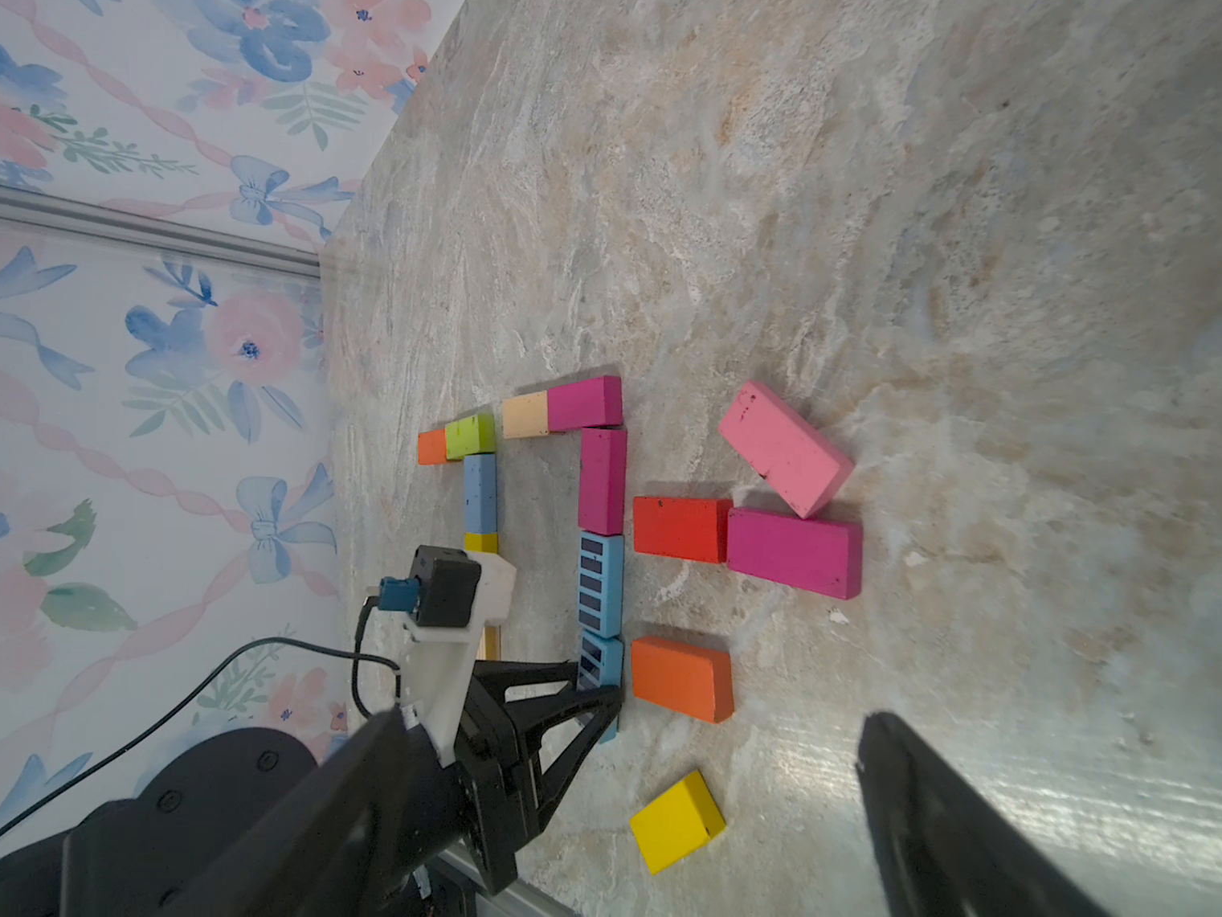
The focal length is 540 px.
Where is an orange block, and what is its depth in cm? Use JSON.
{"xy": [680, 673], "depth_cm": 29.0}
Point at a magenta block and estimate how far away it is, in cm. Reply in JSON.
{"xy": [808, 553], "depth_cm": 23.9}
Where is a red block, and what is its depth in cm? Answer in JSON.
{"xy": [680, 526], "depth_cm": 29.1}
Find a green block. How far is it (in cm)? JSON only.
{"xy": [471, 436], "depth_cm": 45.5}
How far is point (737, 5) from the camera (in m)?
0.289
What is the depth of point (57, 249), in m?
0.693
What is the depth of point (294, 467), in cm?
81.4
